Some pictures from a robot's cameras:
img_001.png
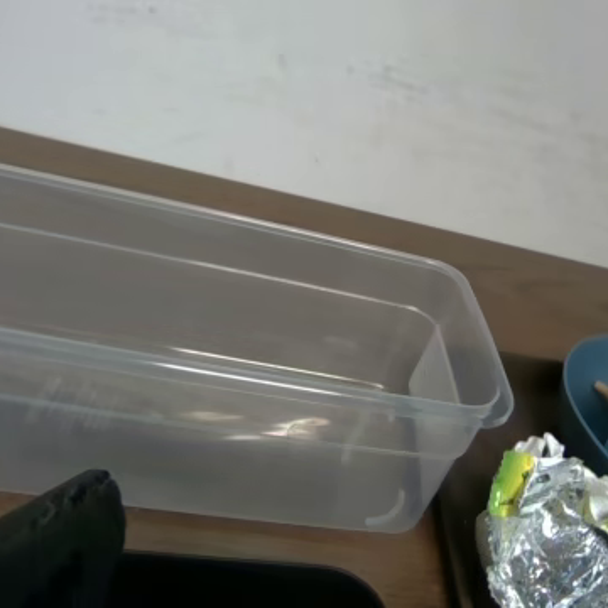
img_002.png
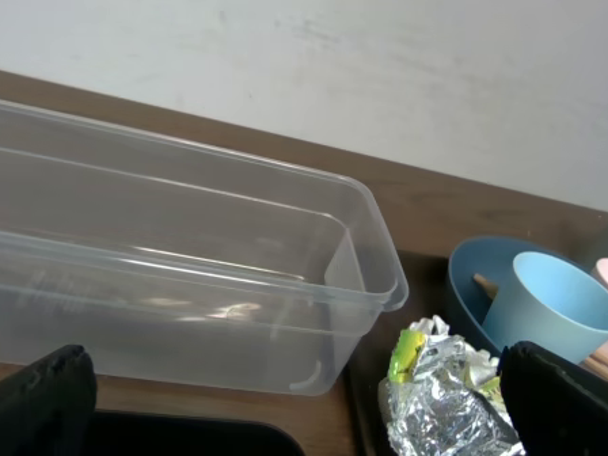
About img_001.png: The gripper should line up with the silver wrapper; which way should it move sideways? right
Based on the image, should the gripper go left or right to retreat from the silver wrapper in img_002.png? left
